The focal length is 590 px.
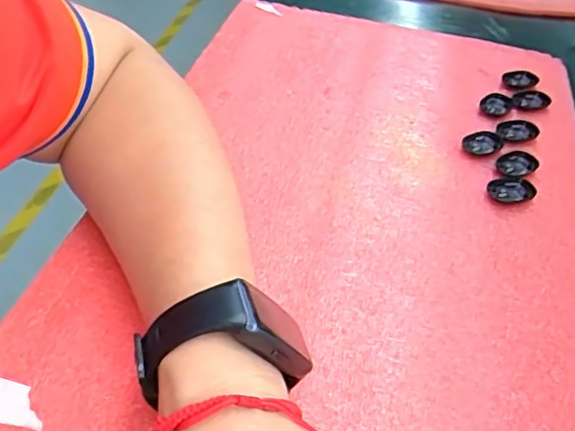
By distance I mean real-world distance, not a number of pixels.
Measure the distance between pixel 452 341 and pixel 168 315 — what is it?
0.14m

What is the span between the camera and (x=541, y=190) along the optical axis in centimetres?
35.2

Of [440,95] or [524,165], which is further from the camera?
[440,95]

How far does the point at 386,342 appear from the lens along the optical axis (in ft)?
0.88

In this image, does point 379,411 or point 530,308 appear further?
point 530,308

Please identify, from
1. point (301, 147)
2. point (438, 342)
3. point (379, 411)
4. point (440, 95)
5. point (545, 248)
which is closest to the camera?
point (379, 411)

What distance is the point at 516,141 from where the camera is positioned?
1.268ft

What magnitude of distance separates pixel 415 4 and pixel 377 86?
17.8 centimetres

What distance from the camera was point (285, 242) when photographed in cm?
30.9

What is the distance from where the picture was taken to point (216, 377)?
7.56 inches

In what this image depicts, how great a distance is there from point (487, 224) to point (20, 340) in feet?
0.80

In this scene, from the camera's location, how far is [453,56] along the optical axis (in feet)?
1.54

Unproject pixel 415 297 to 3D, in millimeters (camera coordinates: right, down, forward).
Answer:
(63, 40, 289)

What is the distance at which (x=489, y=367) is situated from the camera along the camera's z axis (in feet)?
0.86

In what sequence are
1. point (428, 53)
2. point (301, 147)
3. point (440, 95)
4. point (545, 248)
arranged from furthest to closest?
point (428, 53) → point (440, 95) → point (301, 147) → point (545, 248)

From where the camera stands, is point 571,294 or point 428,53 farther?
point 428,53

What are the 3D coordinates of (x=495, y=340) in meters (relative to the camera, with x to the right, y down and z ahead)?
(0.095, 0.057, 0.271)

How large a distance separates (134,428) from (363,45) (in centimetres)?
34.6

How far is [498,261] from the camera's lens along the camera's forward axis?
31.0 cm

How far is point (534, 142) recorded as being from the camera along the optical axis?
15.29 inches

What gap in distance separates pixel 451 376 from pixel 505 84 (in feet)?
0.85

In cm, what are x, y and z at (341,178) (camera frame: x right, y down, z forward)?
(3.2, -2.2, 34.9)

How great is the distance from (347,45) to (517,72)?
0.429 feet
